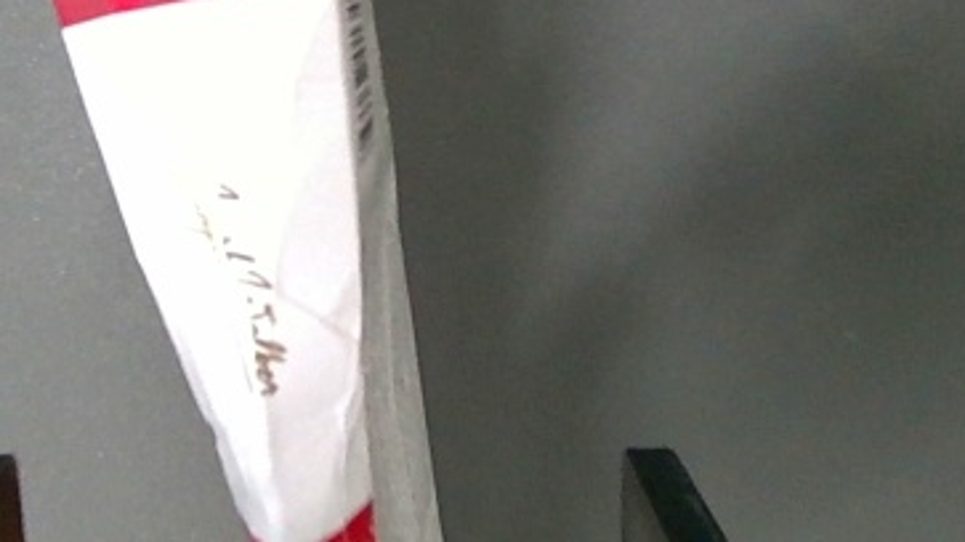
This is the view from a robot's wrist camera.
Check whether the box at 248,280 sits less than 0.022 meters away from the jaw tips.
No.
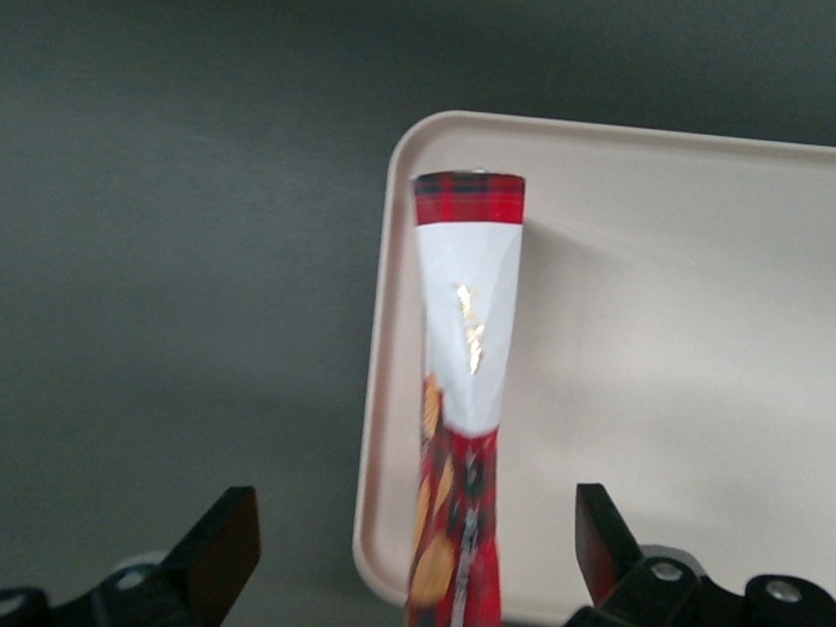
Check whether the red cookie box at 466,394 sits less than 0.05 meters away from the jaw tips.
Yes.
